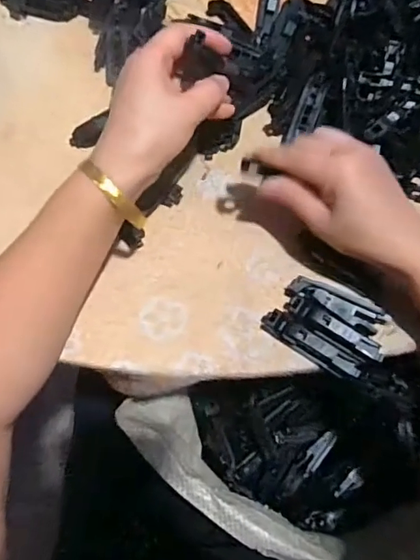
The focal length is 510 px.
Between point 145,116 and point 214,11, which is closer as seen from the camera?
point 145,116

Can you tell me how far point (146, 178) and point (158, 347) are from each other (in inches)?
5.02

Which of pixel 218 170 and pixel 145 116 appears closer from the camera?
pixel 145 116

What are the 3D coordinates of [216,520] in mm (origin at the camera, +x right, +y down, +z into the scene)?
(6, 222, 480)

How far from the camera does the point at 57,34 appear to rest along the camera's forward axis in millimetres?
478

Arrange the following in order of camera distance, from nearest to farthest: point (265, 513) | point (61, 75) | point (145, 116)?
point (145, 116)
point (61, 75)
point (265, 513)

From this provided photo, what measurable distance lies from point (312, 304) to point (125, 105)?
0.624 ft

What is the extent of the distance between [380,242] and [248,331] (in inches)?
4.63

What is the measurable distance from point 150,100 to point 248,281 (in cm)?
15.4

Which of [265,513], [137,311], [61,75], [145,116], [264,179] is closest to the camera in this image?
[145,116]

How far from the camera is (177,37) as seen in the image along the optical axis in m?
0.325

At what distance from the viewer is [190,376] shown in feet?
1.225

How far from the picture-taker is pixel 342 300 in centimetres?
37.3

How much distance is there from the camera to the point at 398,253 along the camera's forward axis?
32.5 cm

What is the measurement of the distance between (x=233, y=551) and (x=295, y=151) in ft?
1.315

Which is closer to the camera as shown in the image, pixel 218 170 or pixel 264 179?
pixel 264 179

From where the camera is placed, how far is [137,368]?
1.231 feet

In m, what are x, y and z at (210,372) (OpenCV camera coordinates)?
(0.001, 0.067, 0.374)

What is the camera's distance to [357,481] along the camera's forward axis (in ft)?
1.931

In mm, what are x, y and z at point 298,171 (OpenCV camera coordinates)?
(60, -74, 339)

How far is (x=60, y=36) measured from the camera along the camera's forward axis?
1.562ft

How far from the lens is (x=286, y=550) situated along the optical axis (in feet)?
1.570

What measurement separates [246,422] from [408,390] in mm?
215
